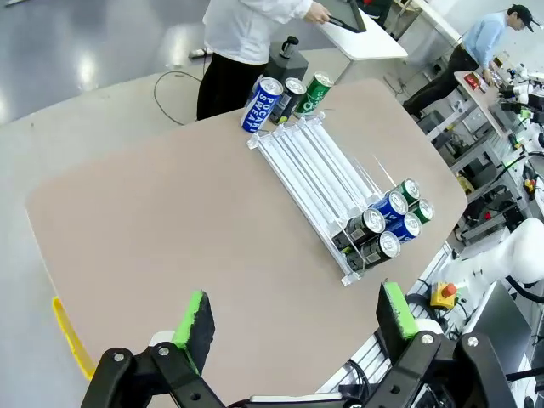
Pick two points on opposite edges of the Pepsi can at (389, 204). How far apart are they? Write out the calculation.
Actual size ~ 5.3 cm
Endpoints: (384, 197), (400, 218)
Apparent size = sqrt((400 - 384)**2 + (218 - 197)**2) = 26 px
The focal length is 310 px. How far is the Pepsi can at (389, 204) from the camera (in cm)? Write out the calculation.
Distance = focal length * actual size / apparent size = 310 * 5.3 / 26 = 63.2 cm
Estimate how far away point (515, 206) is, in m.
2.00
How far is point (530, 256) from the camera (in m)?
0.63
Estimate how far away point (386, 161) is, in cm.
86.1
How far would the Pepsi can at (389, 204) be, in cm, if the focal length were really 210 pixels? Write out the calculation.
Distance = focal length * actual size / apparent size = 210 * 5.3 / 26 = 42.8 cm
